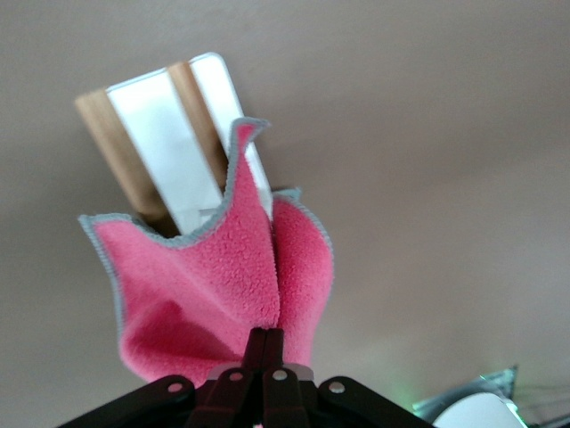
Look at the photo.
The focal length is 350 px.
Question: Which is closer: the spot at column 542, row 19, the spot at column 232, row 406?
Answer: spot at column 232, row 406

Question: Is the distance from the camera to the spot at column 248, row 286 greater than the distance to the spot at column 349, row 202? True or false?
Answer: False

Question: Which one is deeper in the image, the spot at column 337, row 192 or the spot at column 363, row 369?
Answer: spot at column 363, row 369

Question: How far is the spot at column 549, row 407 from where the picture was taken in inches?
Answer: 25.9

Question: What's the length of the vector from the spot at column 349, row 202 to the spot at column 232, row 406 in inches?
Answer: 10.9

